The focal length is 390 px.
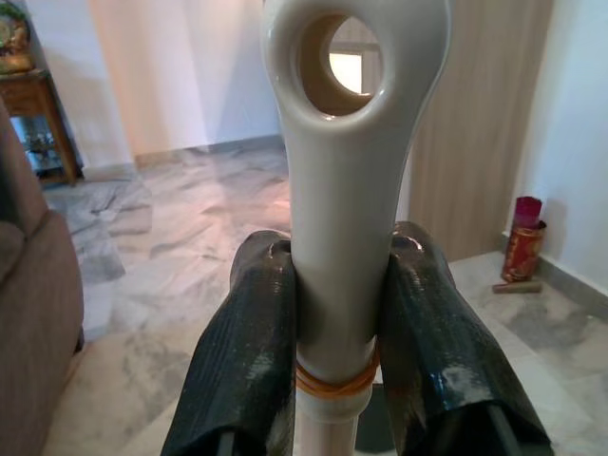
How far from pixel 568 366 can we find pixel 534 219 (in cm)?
43.8

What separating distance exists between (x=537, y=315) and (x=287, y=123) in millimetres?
1361

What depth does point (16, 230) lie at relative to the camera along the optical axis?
874 mm

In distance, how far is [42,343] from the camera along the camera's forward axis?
2.871ft

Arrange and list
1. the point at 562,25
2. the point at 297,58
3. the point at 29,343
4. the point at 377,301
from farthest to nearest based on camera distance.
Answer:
the point at 562,25, the point at 29,343, the point at 377,301, the point at 297,58

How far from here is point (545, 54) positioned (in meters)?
1.167

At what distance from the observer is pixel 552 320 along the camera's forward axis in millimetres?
1172

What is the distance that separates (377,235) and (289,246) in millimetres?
22

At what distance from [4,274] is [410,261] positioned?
3.278ft

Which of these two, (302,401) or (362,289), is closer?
(362,289)

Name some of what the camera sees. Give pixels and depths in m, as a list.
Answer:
- broom handle (347, 190): 0.066 m

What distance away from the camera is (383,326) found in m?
0.082

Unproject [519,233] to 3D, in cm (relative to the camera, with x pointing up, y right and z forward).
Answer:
(-1.3, 68.4, 124.9)

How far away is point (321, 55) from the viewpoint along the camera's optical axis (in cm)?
6.7

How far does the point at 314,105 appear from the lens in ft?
0.228

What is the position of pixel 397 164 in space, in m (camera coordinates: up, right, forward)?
(0.011, 0.015, 0.067)

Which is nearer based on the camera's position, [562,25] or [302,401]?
[302,401]

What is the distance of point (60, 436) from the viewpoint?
948mm
